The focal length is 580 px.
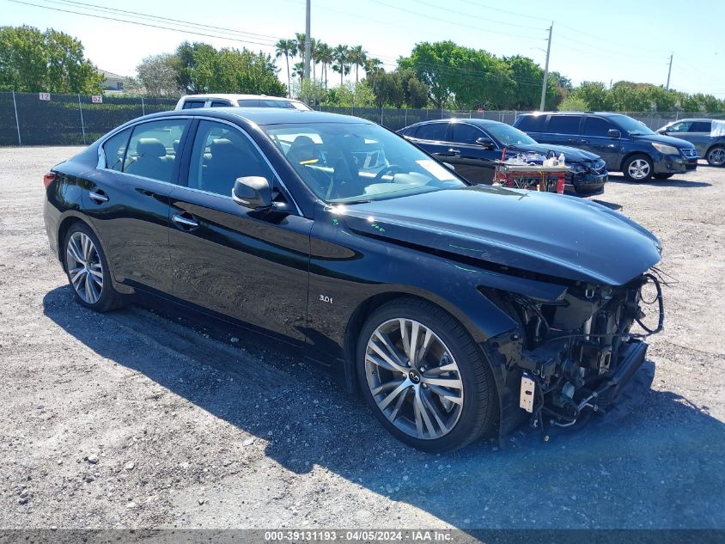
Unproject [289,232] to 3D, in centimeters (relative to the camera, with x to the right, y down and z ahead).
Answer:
(-43, -23, 344)

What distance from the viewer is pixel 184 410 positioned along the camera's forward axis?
3561mm

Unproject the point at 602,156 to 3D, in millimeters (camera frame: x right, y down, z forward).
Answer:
(6489, -3112, 15714)

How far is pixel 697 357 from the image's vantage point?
4291 millimetres

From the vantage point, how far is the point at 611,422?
3.19 m

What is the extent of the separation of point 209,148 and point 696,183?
15664 mm

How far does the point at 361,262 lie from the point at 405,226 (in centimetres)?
31

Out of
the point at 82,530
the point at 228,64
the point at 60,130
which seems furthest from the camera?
the point at 228,64

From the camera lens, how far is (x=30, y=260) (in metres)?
6.70

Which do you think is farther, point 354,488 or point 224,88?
point 224,88

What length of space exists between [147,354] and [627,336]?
3254 mm

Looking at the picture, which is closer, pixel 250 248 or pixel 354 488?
pixel 354 488

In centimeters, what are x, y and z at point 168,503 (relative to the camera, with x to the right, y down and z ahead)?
(-91, 109, 274)

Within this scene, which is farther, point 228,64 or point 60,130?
point 228,64

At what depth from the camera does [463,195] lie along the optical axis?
152 inches

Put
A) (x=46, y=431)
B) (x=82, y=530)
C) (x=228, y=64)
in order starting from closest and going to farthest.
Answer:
(x=82, y=530) < (x=46, y=431) < (x=228, y=64)

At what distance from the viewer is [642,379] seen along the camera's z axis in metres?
3.46

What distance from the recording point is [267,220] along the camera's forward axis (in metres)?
3.52

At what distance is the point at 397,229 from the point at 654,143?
14.6m

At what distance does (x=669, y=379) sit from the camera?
12.9ft

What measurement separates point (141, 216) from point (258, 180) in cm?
139

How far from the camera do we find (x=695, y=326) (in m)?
4.92

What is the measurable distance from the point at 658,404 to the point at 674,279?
3141 mm
